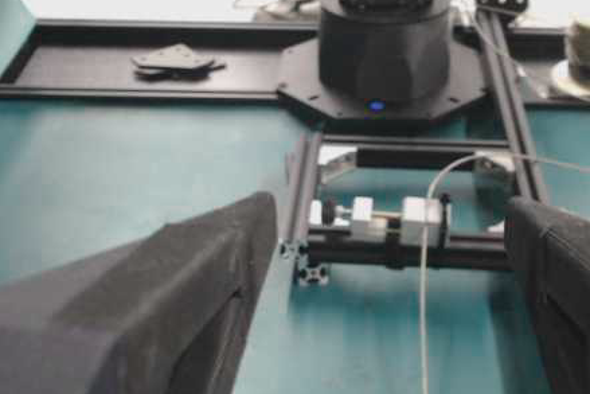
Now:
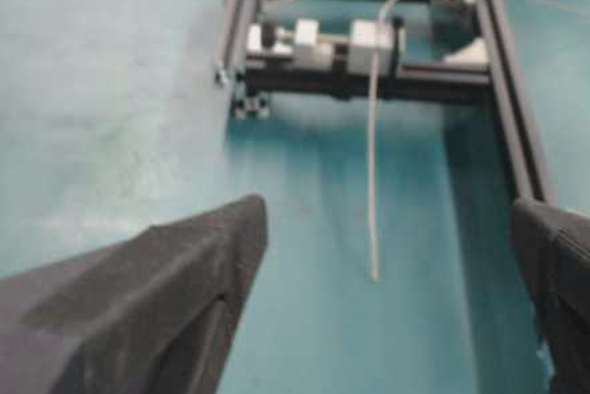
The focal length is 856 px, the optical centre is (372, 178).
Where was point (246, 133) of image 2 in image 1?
[308, 301]
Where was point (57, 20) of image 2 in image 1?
[136, 193]
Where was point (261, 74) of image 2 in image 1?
[322, 247]
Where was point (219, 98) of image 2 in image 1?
[284, 269]
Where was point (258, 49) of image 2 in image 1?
[319, 223]
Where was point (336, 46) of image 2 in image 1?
[389, 220]
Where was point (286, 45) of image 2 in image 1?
[345, 219]
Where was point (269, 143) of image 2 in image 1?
[329, 309]
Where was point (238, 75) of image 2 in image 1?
[301, 248]
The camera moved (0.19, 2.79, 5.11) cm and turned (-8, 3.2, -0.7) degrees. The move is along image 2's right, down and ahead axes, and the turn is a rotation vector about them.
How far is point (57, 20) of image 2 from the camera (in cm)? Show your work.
Same point in image 1: (136, 193)
Lens distortion: small
Without the rotation = (136, 193) rotated by (8, -3.2, 0.7) degrees = (82, 69)
Disparity in y = 69 − 20 = 49 px
Pixels from centre = 69 − 178 = -109 px
Depth = (focal length × move down − pixels from centre × move ahead) / disparity = (856 × 2.79 − (-109) × 5.11) / 49 = (2388.24 − (-556.99)) / 49 = 2945.23 / 49 = 60.1 cm
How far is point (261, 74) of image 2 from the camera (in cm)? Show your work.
Same point in image 1: (322, 247)
Lens distortion: small
Without the rotation = (322, 247) rotated by (8, -3.2, 0.7) degrees = (274, 126)
Disparity in y = 126 − 74 = 52 px
Pixels from centre = 126 − 178 = -52 px
Depth = (focal length × move down − pixels from centre × move ahead) / disparity = (856 × 2.79 − (-52) × 5.11) / 52 = (2388.24 − (-265.72)) / 52 = 2653.96 / 52 = 51.0 cm
